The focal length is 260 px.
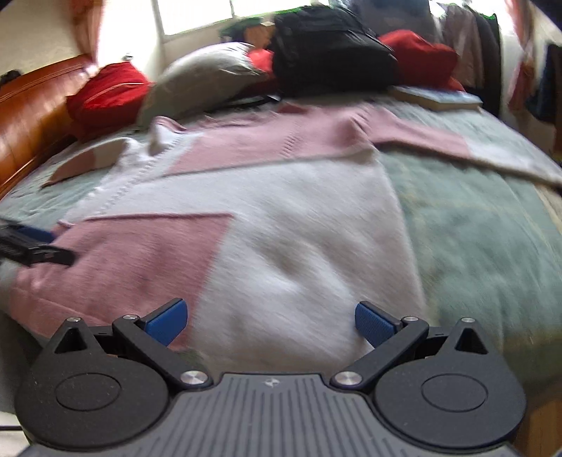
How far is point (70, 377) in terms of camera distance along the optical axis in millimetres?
46

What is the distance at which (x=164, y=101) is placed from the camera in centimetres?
69.3

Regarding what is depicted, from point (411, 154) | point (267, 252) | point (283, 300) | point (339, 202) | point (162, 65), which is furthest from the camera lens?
point (162, 65)

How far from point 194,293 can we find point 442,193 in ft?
0.81

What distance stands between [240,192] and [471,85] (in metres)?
1.97

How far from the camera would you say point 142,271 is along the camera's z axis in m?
0.20

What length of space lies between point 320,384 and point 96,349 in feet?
0.22

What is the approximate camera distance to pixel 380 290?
6.02 inches

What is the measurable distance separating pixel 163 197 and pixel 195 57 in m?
0.81

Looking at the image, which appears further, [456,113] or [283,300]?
[456,113]

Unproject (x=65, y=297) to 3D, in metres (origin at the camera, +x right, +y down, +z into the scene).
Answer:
(-0.198, 0.053, 0.189)

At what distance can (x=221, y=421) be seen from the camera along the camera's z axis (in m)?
0.04

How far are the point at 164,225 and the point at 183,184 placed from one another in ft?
0.27

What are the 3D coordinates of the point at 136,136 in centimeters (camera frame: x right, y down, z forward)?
(-39.5, -30.5, 64.9)

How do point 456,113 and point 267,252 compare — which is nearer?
point 267,252

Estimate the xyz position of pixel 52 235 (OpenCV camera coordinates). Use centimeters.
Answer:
(-29.9, -0.8, 26.4)

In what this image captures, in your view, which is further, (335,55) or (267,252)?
(335,55)

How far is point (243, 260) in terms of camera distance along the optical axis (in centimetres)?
18.8

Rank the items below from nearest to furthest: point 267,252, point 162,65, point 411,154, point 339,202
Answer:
1. point 267,252
2. point 339,202
3. point 411,154
4. point 162,65

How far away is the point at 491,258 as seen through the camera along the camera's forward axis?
0.15 metres

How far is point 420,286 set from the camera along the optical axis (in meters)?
0.14

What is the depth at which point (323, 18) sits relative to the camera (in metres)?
0.55

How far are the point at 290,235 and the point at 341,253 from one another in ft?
0.14
